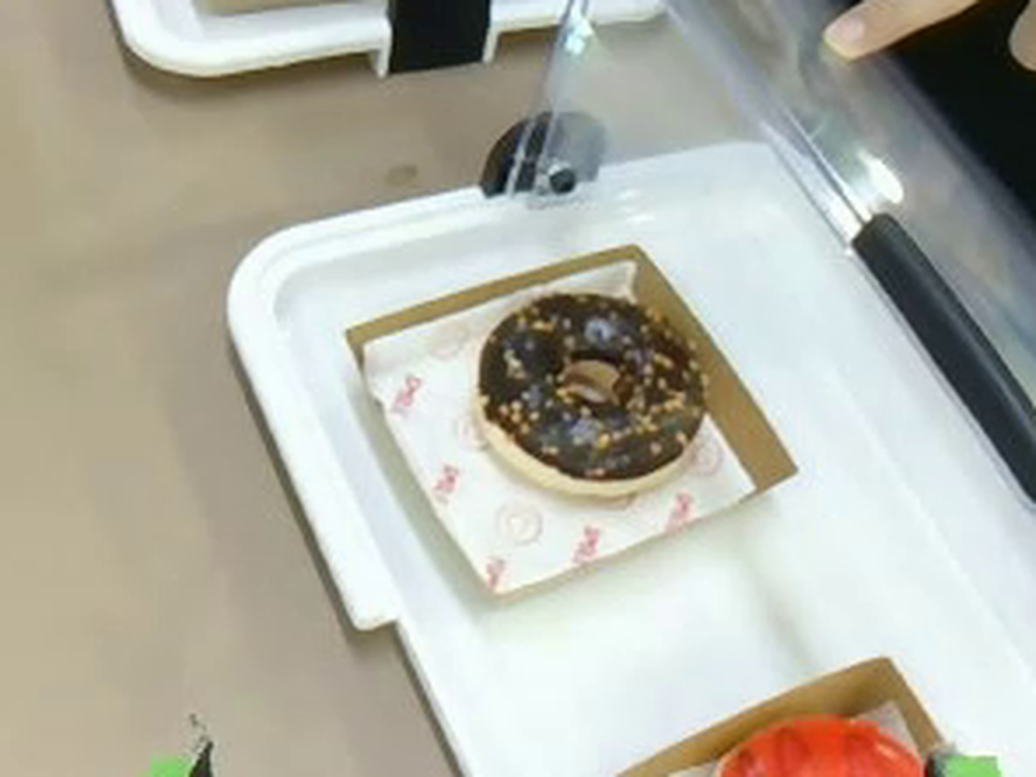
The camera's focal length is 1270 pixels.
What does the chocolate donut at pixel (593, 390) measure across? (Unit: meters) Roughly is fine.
0.09 m.
